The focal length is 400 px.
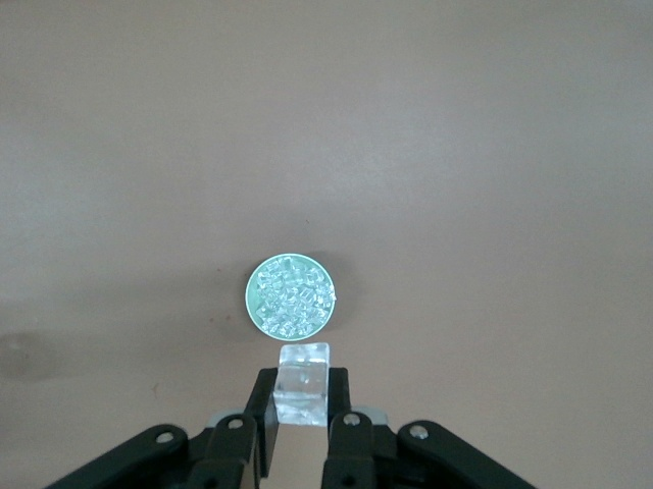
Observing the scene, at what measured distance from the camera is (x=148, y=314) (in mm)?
640

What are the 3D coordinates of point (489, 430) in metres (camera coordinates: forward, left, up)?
(0.685, -0.281, -0.323)

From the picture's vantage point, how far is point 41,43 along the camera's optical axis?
1.946 ft

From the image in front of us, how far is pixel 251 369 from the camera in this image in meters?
0.656

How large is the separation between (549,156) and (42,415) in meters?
0.940

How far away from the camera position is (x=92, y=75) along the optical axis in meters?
0.600

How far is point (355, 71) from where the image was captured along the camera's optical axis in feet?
2.019

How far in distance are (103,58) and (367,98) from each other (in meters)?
0.411

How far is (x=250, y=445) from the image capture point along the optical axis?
107mm

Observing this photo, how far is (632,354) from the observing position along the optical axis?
68.1cm

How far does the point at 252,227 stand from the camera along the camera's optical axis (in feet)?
2.077

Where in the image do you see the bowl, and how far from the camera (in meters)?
(291, 296), 0.611 meters

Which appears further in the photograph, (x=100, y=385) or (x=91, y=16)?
(x=100, y=385)

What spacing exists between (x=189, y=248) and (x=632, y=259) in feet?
2.424

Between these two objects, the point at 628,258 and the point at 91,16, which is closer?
the point at 91,16

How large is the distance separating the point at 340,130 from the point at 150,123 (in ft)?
0.971

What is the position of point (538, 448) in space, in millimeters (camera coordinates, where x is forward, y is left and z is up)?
(693, -371, -360)

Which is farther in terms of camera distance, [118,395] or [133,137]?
[118,395]
